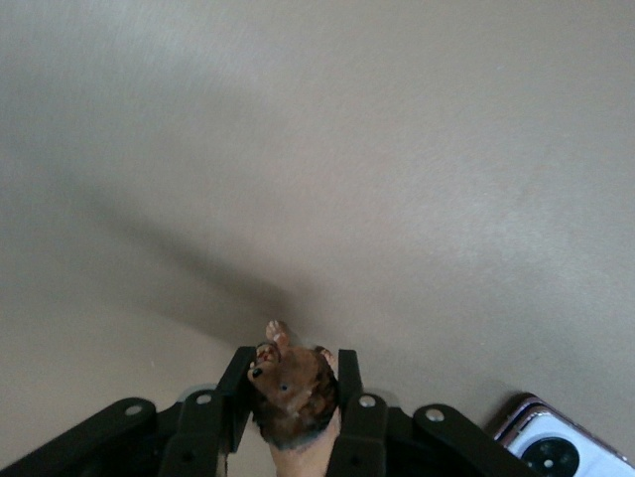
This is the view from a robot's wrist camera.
> Please tell me the depth of the lion statue at (293, 390) as seen from the camera.
Roughly 13.0 centimetres.
> So how far is the surface at (578, 244) from the lion statue at (293, 390)?
I get 14.8 centimetres.
> How far away from the viewer does the surface at (199, 96) sit?
Somewhere near 16.7 centimetres.
> I'm checking: the surface at (343, 425) further than 20 centimetres from the camera?
no
> i need the depth for the surface at (578, 244)
Estimated at 18.0 centimetres.
> How much further away from here is the surface at (444, 198) than the surface at (331, 455)?
The surface at (444, 198) sits 8.8 centimetres further back.
> Estimate the distance from the camera to the surface at (116, 202).
Its depth is about 17.5 centimetres.
